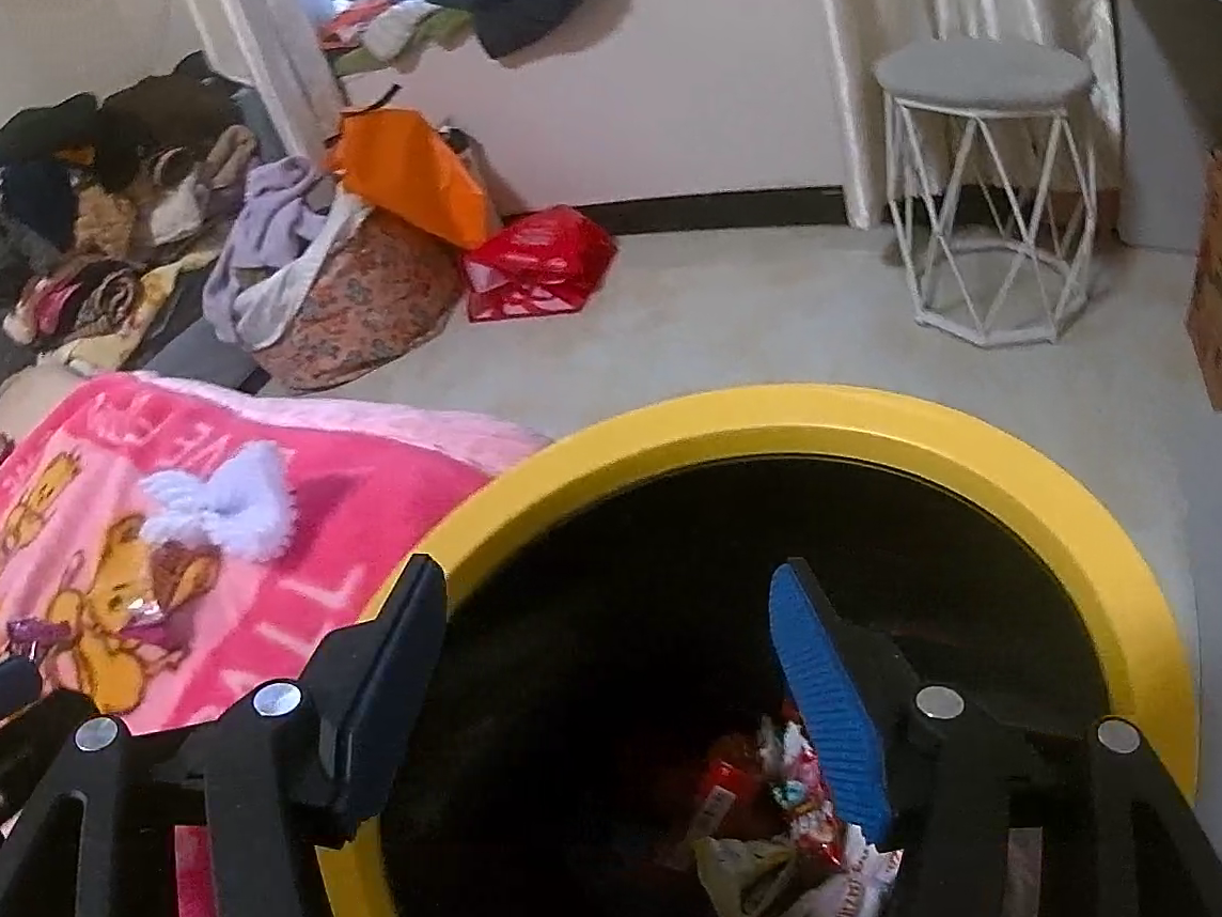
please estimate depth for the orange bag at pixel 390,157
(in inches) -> Roughly 53.8 in.
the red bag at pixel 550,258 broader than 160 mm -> Yes.
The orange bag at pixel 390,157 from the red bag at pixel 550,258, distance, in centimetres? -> Roughly 44.5 cm.
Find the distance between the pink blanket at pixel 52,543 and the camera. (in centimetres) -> Roughly 38.5 cm.
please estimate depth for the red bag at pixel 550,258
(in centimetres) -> Roughly 144.5 cm.
